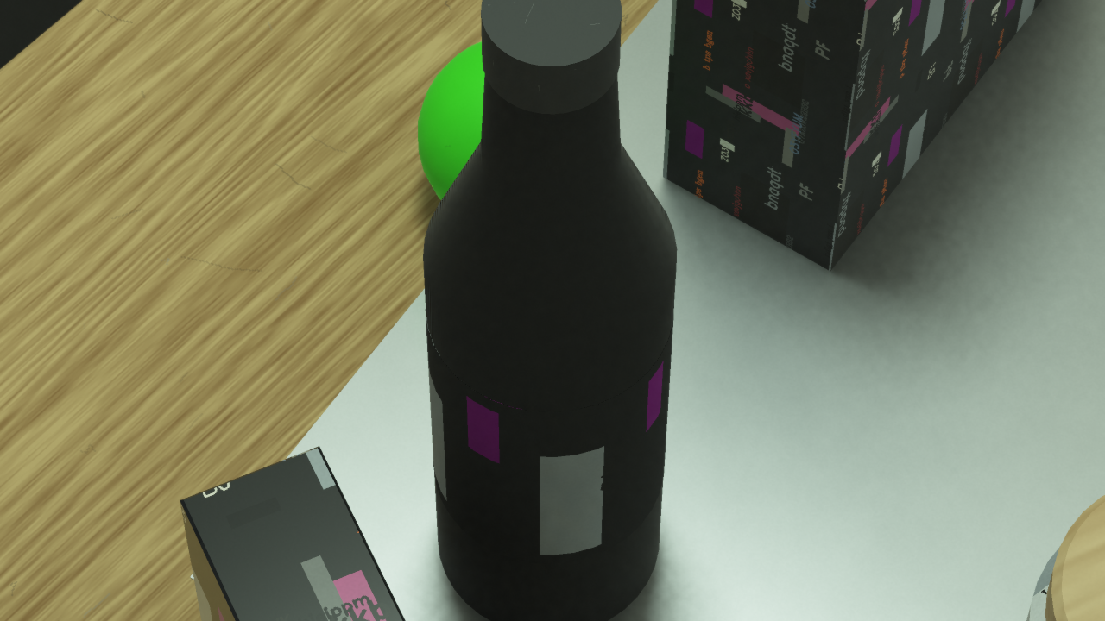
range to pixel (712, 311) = 0.95 meters
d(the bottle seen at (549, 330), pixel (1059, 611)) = 0.13 meters
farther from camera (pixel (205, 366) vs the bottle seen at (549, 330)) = pixel (205, 366)
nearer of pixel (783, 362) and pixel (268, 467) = pixel (268, 467)
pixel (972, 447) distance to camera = 0.93 meters
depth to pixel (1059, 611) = 0.75 meters
